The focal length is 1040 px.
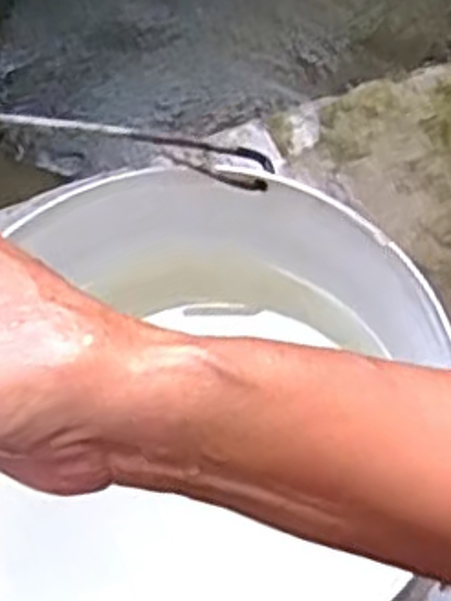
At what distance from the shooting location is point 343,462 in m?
0.271

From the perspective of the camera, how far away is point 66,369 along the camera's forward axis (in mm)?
256

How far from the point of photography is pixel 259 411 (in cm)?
26.6

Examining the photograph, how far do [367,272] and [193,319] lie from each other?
0.719 ft

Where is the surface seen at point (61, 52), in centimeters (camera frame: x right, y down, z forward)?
(-22.3, -33.7, 142.2)

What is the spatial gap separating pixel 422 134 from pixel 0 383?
2.944 feet

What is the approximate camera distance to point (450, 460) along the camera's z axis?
0.890 feet

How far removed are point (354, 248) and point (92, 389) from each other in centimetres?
38.5

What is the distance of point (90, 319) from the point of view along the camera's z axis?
0.866 feet

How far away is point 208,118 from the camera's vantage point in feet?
4.542

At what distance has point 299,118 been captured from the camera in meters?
1.107

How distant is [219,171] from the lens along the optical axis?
0.630m

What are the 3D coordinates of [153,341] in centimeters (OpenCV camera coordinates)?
(-1.9, 1.1, 26.8)

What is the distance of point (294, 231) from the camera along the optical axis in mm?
642

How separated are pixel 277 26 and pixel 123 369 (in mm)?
1223

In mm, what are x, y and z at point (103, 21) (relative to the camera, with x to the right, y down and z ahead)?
(-169, -386, 1449)
